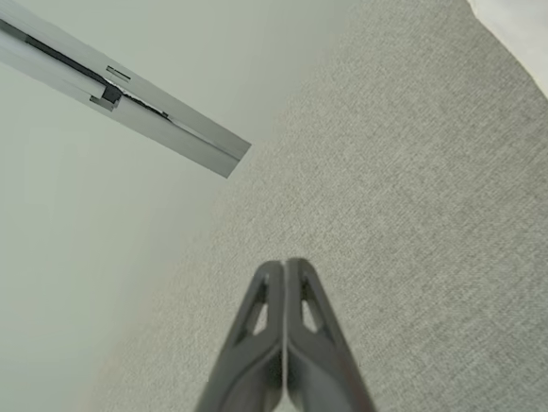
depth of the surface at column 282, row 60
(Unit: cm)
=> Looks like 72.5 cm.
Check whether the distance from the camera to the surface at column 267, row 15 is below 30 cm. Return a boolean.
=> false
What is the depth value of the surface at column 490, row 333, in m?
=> Its depth is about 0.162 m.
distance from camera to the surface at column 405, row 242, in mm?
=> About 213 mm from the camera.
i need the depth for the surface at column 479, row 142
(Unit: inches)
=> Roughly 8.1 in from the viewpoint.
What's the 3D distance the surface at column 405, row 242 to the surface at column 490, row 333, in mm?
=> I get 60 mm.
